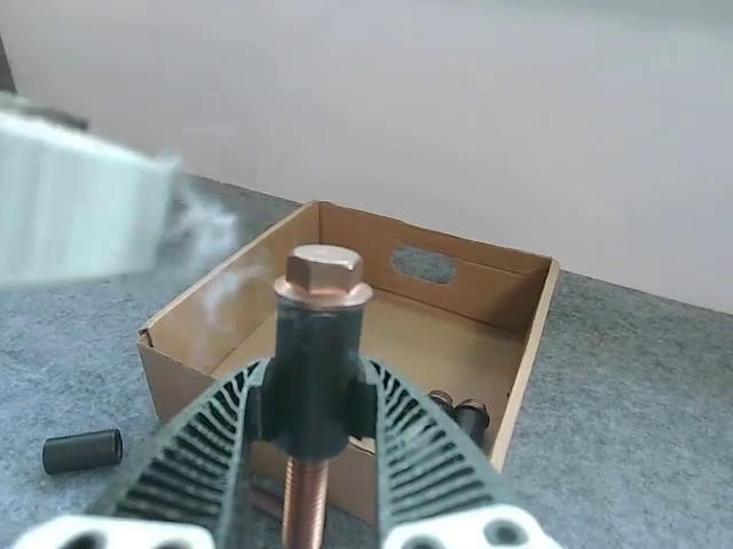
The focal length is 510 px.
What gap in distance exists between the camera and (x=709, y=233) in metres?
0.394

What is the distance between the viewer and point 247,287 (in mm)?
322

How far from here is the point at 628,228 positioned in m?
0.417

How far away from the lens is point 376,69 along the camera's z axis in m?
0.439

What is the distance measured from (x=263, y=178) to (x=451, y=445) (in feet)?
1.655

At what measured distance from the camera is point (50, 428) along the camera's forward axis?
0.302 meters

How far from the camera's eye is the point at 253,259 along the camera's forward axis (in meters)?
0.326

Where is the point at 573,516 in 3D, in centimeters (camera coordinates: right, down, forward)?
(10.3, 12.6, 27.0)

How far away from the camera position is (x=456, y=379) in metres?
0.345

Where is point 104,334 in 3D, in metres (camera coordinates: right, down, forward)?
(-0.195, 0.044, 0.376)

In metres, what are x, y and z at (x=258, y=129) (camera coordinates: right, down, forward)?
(-0.119, -0.148, 0.529)

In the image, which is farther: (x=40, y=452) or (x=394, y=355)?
(x=394, y=355)

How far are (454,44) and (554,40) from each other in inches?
2.95

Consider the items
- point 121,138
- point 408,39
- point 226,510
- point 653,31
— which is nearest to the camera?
point 226,510

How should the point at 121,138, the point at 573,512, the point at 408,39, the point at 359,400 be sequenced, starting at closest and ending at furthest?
1. the point at 359,400
2. the point at 573,512
3. the point at 408,39
4. the point at 121,138

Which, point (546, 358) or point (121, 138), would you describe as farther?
point (121, 138)

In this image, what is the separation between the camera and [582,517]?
0.884ft

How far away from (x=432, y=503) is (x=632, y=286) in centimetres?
42.0

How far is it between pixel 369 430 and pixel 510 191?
1.209 ft

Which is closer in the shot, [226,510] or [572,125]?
[226,510]

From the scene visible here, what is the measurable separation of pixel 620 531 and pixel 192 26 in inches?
20.93

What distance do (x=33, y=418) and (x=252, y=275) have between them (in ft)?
0.502

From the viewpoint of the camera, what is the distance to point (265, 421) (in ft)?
0.362
